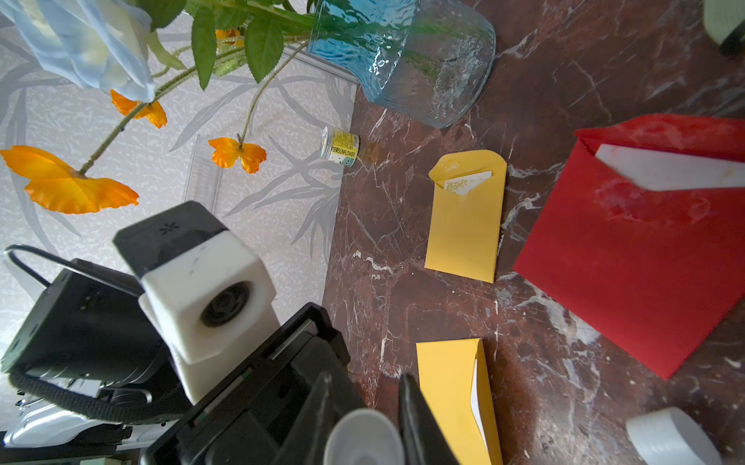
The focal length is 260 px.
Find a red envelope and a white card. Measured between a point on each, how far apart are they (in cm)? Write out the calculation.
Red envelope: pixel (629, 273), depth ≈ 16.3 cm
White card: pixel (665, 169), depth ≈ 15.5 cm
Difference across the image ≈ 6.0 cm
Depth difference = 16.3 - 15.5 = 0.8 cm
Straight-line distance = √(difference across the image² + depth difference²) = √(6.0² + 0.8²) = 6.1 cm
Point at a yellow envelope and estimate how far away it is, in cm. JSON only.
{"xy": [463, 234], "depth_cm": 29.8}
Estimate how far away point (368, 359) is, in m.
0.466
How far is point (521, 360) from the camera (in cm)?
22.0
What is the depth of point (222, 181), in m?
0.722
